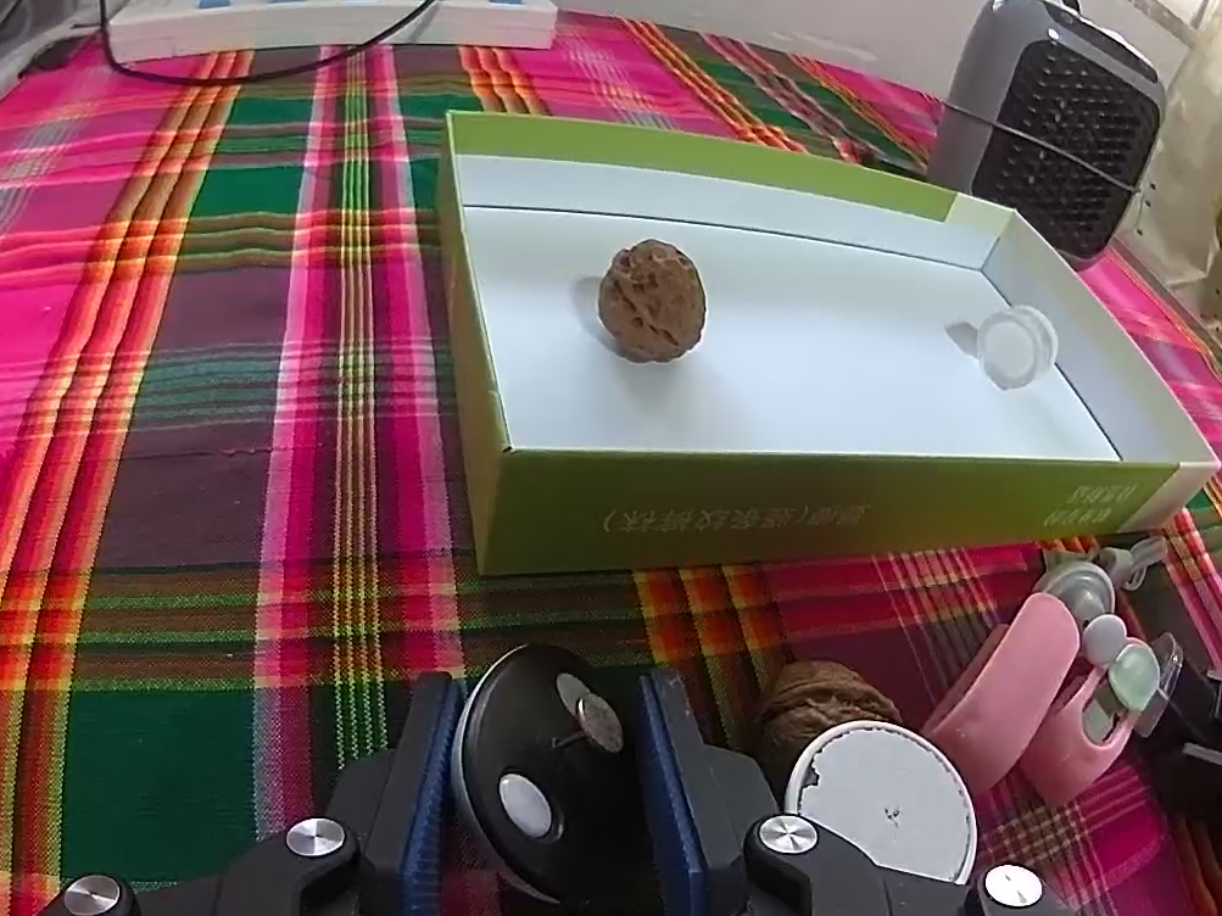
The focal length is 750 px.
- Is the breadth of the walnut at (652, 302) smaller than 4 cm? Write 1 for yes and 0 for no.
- 1
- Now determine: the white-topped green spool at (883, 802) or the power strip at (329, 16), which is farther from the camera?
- The power strip.
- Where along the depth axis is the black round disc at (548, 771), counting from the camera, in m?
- About 0.102 m.
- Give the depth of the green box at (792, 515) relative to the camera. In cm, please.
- About 14.7 cm.
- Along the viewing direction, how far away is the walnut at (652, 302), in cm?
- About 18.0 cm.
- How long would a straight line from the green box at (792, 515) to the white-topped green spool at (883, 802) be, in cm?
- About 6.5 cm.
